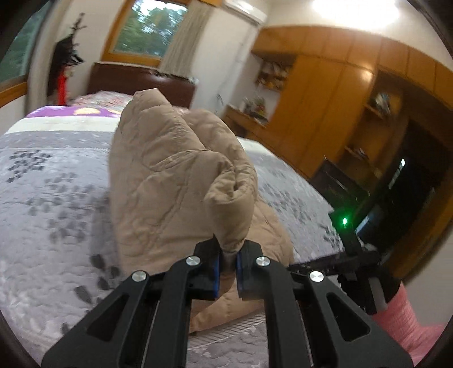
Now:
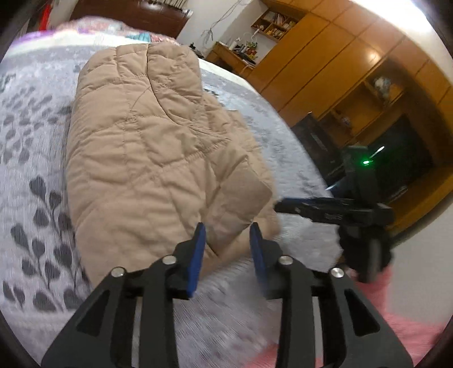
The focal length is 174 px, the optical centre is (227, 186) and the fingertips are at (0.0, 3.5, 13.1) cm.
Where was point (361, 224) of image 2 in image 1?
[354, 269]
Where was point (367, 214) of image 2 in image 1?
[355, 260]
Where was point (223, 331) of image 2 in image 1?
[251, 364]
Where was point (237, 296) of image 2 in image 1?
[264, 337]
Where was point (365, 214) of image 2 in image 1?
[353, 261]
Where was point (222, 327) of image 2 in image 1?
[251, 361]
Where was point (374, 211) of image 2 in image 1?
[359, 257]
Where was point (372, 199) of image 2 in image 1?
[355, 248]
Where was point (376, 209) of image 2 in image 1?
[361, 254]
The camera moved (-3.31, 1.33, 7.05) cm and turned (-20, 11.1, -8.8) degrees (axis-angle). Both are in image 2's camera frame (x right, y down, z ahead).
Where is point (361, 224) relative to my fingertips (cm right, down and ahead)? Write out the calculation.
Same point in image 1: (354, 269)
Lens distortion: noticeable, but triangulation still works here
Without the rotation = (354, 269) rotated by (20, -11.1, 8.8) degrees = (292, 211)
Disparity in x = 292 - 361 = -69 px
Pixels from centre = 292 - 227 = 65 px
Depth = (focal length * move right - pixels from centre * move ahead) / disparity = (174 * (-3.31) - 65 * 7.05) / (-69) = (-575.94 - 458.25) / (-69) = -1034.19 / (-69) = 15.0 cm
Right of the camera: about 15.0 cm
Down from the camera: about 4.2 cm
From the fingertips = (right, down, depth) - fingertips = (15.0, 4.2, 15.0) - (0.0, 3.5, 13.1) = (15.0, 0.7, 1.9) cm
Between the fingers? no
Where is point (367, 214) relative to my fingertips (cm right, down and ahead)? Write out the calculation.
Same point in image 1: (355, 260)
Lens distortion: too large to triangulate
Depth by eye: about 14.6 cm
Right of the camera: about 15.6 cm
Down from the camera: about 3.2 cm
From the fingertips = (right, down, depth) - fingertips = (15.6, 3.2, 14.6) - (0.0, 3.5, 13.1) = (15.6, -0.3, 1.5) cm
Between the fingers? no
